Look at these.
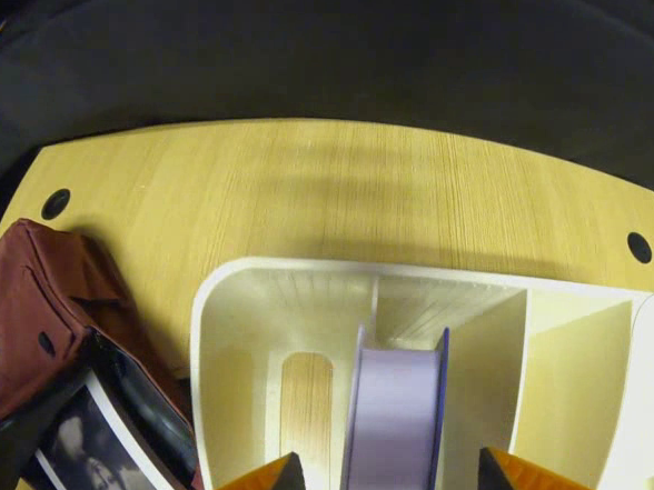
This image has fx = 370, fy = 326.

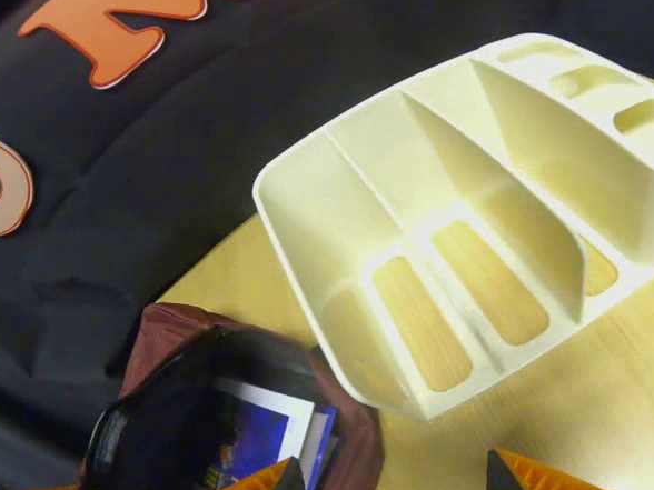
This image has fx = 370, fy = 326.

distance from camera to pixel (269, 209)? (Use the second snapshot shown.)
around 32.2cm
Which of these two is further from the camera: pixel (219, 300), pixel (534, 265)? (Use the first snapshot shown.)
pixel (534, 265)
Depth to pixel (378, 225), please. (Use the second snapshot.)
around 38.9cm
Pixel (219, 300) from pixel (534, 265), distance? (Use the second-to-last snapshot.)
around 35.3cm
